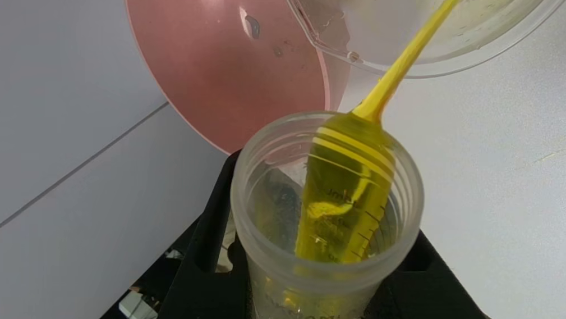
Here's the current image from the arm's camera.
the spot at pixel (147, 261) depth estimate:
24.2 in
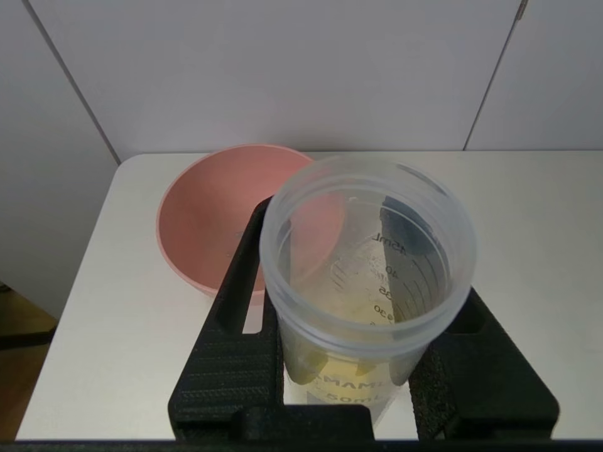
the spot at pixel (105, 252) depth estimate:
16.0 in
